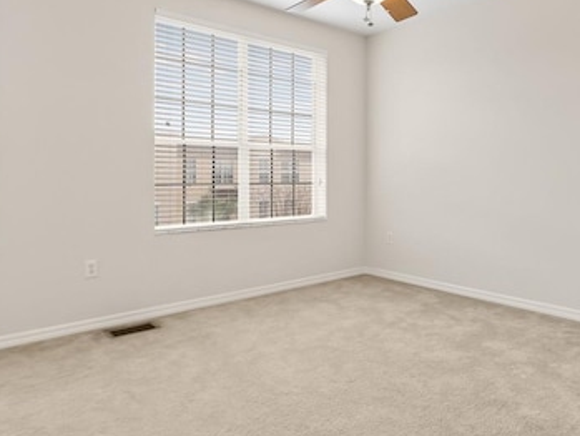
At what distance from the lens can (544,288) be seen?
3.89m

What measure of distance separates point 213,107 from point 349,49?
1.78 meters

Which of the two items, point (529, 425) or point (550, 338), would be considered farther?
point (550, 338)

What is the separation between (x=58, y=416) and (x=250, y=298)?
7.18 ft

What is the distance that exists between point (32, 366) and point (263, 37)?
3150 millimetres

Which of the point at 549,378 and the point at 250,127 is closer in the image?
the point at 549,378

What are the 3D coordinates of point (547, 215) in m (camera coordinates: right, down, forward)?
(2.07, -0.02, 3.83)

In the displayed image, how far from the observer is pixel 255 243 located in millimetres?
4590

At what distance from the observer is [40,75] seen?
3.36 metres

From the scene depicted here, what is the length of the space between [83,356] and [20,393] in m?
0.51

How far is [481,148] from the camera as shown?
14.0ft

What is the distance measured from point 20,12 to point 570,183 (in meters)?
4.08

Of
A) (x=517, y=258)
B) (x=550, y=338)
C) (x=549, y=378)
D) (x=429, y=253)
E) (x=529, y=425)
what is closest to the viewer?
(x=529, y=425)

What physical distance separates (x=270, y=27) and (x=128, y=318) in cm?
279

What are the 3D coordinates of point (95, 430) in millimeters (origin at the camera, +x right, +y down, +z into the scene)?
(-829, 904, 2308)

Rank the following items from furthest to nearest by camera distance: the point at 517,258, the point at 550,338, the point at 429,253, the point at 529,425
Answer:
1. the point at 429,253
2. the point at 517,258
3. the point at 550,338
4. the point at 529,425

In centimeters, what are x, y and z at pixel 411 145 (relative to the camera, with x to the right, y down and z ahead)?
(124, -74, 489)

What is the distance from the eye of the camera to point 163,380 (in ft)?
9.22

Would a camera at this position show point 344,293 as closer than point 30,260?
No

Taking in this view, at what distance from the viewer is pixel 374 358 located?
3038mm

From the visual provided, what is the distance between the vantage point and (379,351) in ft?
10.3

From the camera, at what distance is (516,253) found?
4.06 m

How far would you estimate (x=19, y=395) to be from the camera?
2675mm
